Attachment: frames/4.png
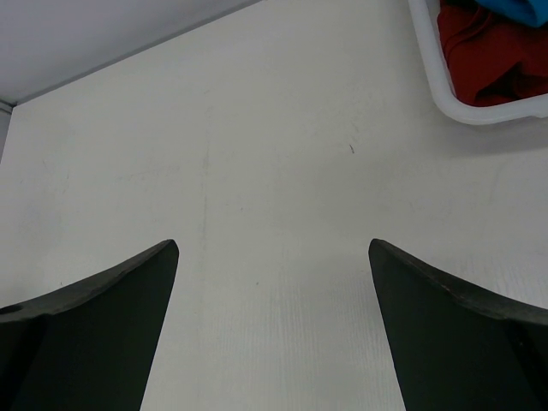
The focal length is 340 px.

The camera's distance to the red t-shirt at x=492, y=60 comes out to 259 mm.
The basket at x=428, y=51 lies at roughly 284 mm from the camera.
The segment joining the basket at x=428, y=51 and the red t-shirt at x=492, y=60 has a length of 49 mm.
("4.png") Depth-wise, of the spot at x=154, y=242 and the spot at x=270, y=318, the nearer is the spot at x=270, y=318.
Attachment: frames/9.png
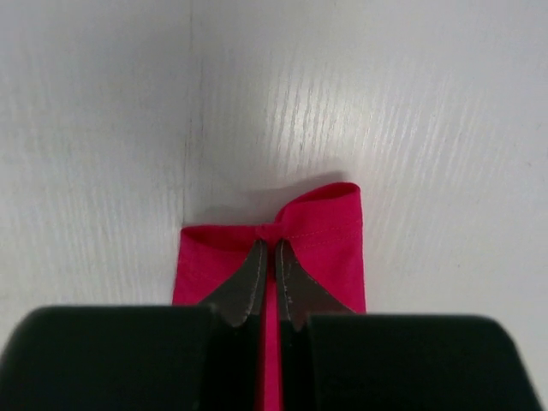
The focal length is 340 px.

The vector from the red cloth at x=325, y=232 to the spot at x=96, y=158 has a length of 110 mm.
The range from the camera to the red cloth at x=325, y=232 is 165 mm.
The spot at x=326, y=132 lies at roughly 152 mm from the camera.
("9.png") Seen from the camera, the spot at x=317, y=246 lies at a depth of 167 mm.
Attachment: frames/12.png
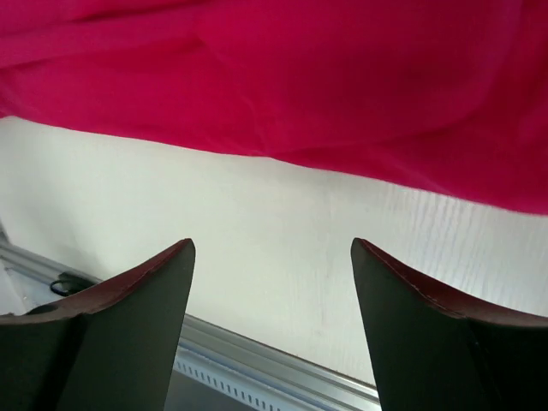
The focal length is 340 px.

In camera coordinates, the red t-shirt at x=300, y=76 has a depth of 228 mm.
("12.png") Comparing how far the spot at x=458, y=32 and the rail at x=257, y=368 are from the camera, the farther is the rail at x=257, y=368.
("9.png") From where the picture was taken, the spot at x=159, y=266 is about 168 mm away.
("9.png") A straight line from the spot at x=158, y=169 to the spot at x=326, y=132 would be 78 mm long.
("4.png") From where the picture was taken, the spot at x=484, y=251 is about 340 mm away.
